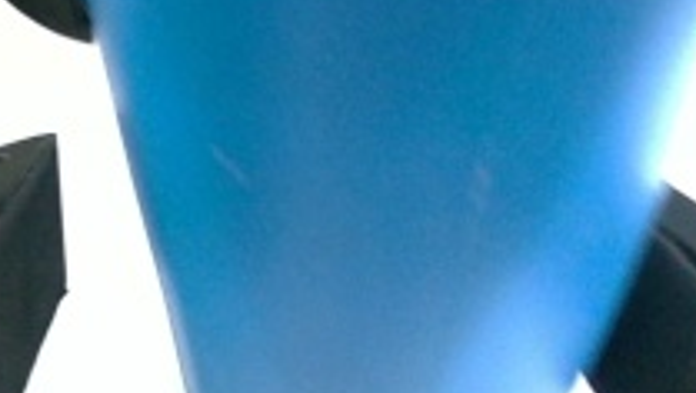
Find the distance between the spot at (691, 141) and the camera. About 30.5 cm from the camera.
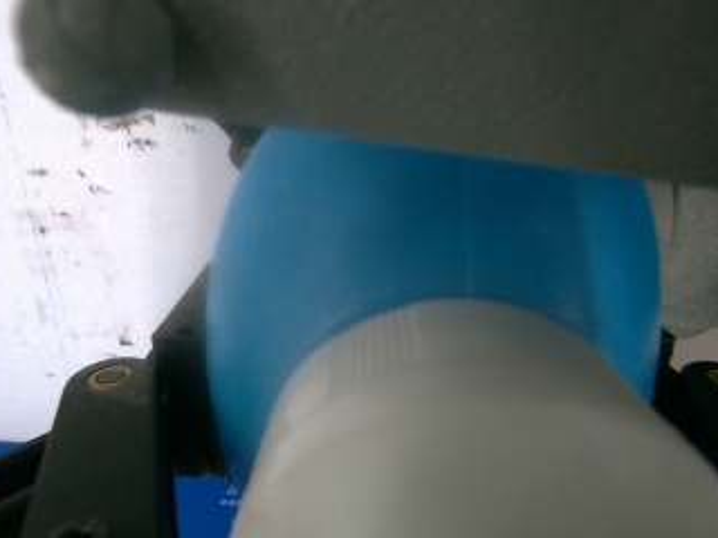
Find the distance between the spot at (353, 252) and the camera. About 7.9 cm from the camera.
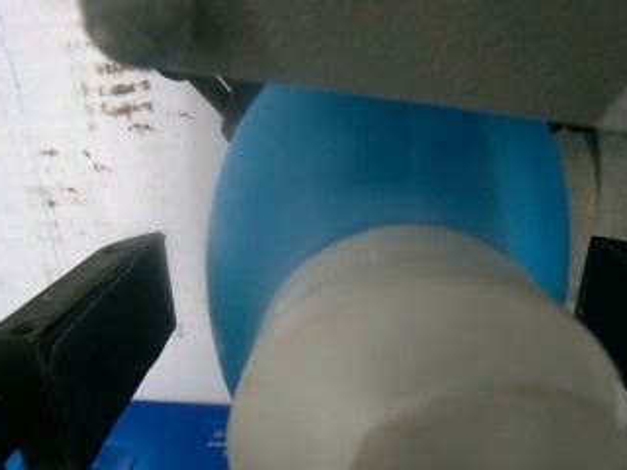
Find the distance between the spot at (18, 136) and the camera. About 25.5 cm from the camera.
